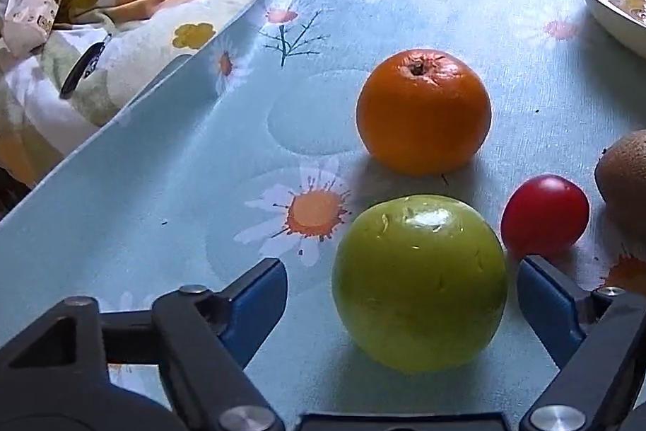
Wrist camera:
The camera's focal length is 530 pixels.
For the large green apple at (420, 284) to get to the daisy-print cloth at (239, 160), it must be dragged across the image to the left.
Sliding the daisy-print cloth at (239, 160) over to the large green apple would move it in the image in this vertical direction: down.
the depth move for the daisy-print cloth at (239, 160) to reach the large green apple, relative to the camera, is closer
